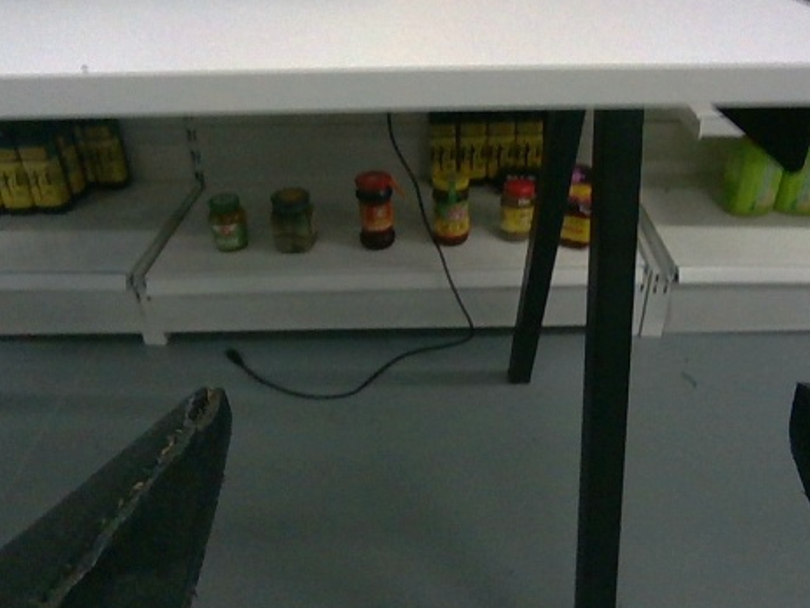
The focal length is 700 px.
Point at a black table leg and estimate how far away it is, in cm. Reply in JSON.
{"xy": [617, 142], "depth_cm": 58.6}
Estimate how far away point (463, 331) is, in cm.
137.2
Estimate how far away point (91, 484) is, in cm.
7.7
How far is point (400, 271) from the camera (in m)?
1.253
